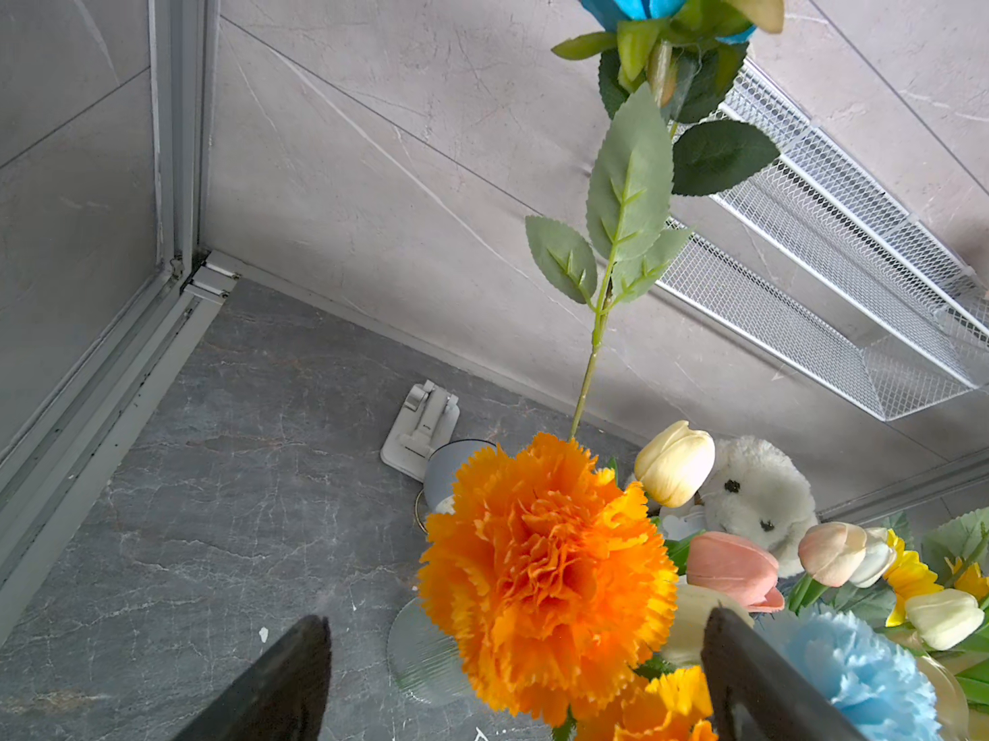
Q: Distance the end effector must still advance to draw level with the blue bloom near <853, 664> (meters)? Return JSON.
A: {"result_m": 0.018}
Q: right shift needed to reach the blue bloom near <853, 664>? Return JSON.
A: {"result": true}
